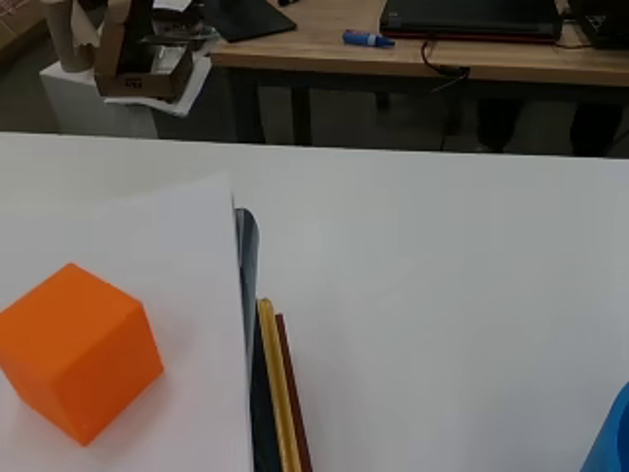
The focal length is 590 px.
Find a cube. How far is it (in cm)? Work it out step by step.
Location: (77, 349)
Edges: (28, 295), (131, 401)
Apparent size = √((131 - 28)² + (401 - 295)²) = 148 px
True size ≈ 6.7 cm
Distance from the camera = focal length × true size / apparent size = 590 × 6.7 / 148 = 26.7 cm
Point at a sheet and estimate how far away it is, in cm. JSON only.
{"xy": [185, 295], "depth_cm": 32.7}
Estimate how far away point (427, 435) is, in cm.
45.3
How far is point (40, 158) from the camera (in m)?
0.756
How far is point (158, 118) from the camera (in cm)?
159.9
